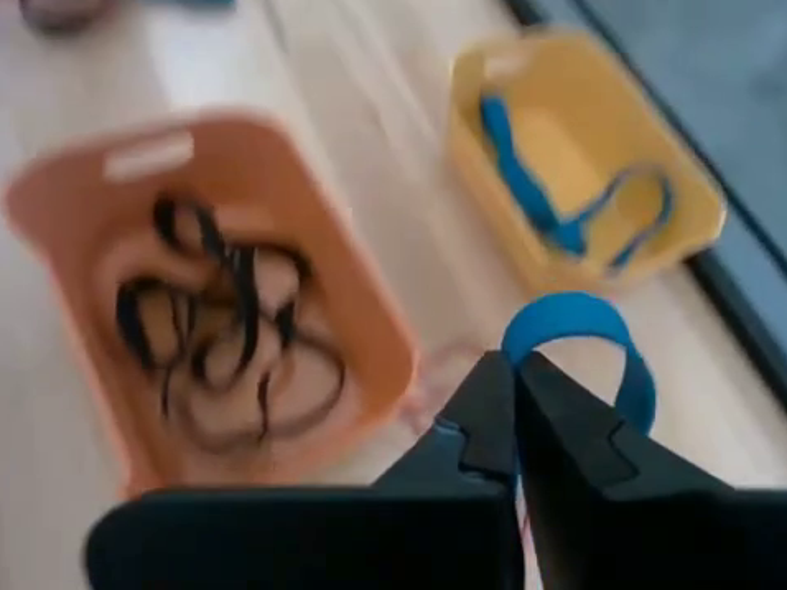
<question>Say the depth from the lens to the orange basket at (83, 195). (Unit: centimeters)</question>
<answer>29 centimeters.</answer>
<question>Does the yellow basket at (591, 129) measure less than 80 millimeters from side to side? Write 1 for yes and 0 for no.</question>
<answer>0</answer>
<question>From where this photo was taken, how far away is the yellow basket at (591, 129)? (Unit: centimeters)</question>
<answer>45 centimeters.</answer>
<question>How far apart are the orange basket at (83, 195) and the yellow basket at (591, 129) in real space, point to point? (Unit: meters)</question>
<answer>0.36 meters.</answer>
